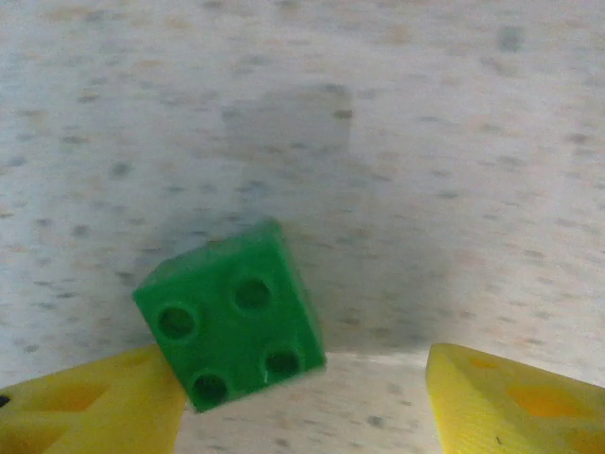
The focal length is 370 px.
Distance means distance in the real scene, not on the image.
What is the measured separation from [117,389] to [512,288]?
0.096m

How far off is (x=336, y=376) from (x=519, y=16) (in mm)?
99

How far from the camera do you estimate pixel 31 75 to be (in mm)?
81

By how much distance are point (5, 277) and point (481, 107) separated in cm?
12.4

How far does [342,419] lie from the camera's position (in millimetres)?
105

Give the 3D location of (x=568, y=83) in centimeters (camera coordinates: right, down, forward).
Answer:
(6.3, -3.4, 8.6)

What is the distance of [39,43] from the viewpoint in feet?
0.261

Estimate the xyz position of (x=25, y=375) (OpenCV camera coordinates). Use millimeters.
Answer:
(-74, 40, 98)

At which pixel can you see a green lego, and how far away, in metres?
(232, 317), 0.071 metres

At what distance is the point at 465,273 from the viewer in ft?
0.315

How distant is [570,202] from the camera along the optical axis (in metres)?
0.093

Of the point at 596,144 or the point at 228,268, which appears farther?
the point at 596,144

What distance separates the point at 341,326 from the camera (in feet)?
0.322

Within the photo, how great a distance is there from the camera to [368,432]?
0.106 m

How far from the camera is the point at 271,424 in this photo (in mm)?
104

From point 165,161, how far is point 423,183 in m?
0.062

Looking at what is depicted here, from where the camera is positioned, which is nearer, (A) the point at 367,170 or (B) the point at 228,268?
(B) the point at 228,268
